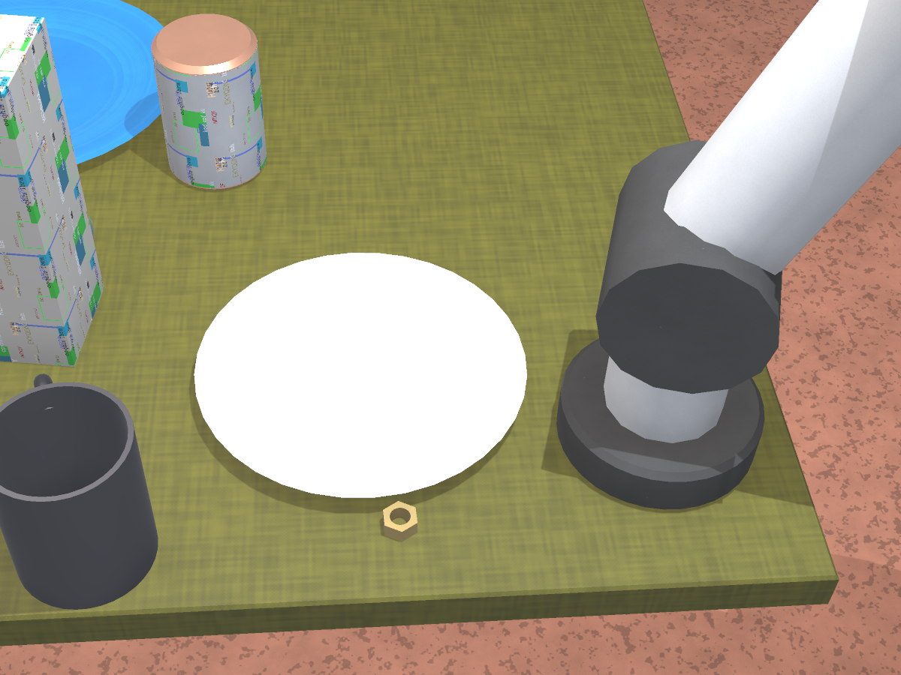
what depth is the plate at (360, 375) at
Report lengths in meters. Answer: 0.833 m
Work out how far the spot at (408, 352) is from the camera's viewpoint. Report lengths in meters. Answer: 0.849 m
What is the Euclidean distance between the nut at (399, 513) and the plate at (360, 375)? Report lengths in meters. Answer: 0.113 m
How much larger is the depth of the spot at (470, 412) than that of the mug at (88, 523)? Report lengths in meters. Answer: 0.146 m
